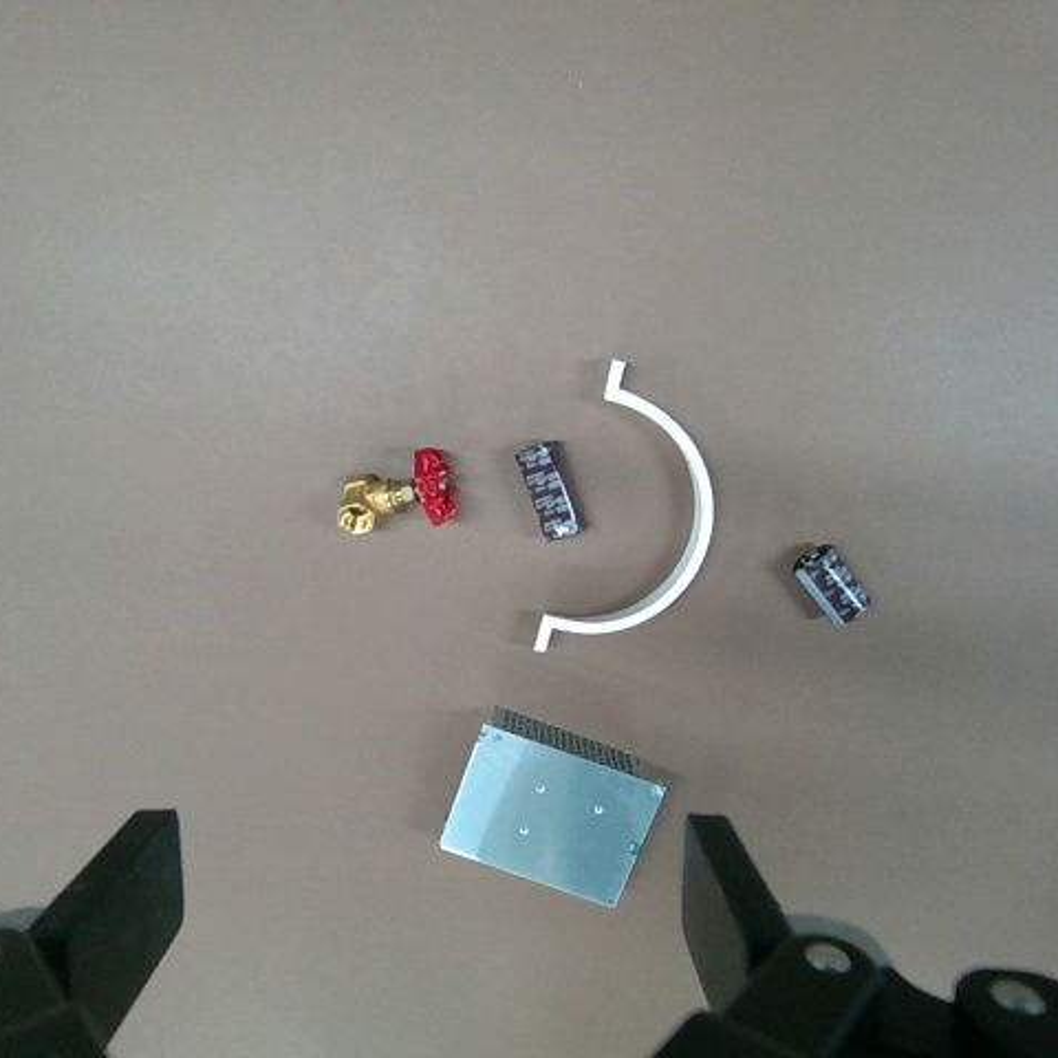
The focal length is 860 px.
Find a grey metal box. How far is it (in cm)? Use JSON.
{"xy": [554, 810], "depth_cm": 58.0}
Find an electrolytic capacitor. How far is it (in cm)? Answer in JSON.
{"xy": [823, 571], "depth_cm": 55.2}
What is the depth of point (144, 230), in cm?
56.3
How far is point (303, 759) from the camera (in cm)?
62.3
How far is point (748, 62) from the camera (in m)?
0.524
